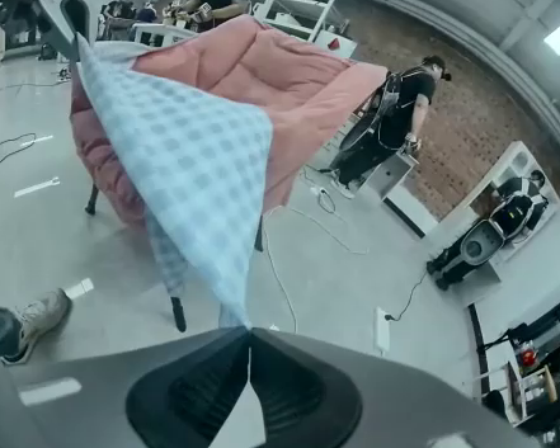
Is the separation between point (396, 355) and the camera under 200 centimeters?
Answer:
yes
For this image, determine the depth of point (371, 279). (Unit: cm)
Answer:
120.0 centimeters
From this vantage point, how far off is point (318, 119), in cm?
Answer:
37.8 centimeters
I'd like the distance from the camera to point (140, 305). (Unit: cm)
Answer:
48.6 centimeters
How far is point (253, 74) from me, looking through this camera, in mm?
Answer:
609 millimeters
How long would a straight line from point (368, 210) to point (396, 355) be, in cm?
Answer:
159.0 centimeters
